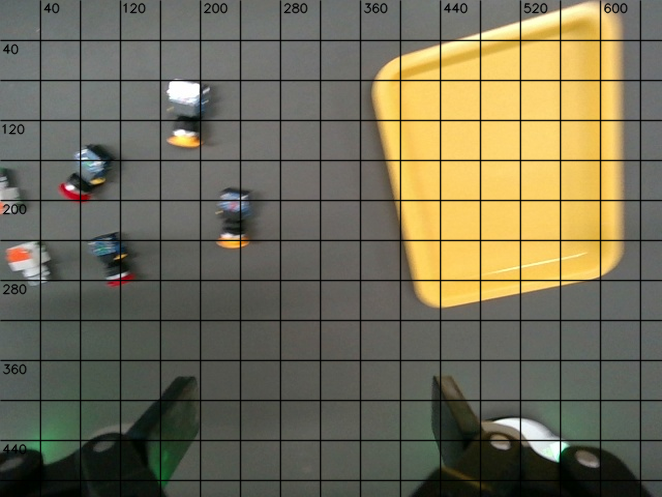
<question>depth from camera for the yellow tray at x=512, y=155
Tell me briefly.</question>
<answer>About 50.6 centimetres.</answer>
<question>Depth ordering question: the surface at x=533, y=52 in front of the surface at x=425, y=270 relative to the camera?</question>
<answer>yes</answer>
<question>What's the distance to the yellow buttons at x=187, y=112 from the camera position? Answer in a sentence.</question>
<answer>It's 49.6 centimetres away.</answer>
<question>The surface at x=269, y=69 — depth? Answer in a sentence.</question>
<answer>I'd estimate 49.3 centimetres.</answer>
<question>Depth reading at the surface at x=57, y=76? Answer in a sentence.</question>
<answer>It's roughly 51.6 centimetres from the lens.</answer>
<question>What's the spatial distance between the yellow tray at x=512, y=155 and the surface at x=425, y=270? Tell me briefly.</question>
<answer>Estimated: 18.5 centimetres.</answer>
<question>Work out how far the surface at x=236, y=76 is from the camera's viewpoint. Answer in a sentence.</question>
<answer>It's roughly 49.9 centimetres from the lens.</answer>
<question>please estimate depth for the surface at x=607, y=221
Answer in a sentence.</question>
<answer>I'd say 50.8 centimetres.</answer>
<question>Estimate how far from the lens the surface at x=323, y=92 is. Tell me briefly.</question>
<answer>49.8 centimetres.</answer>
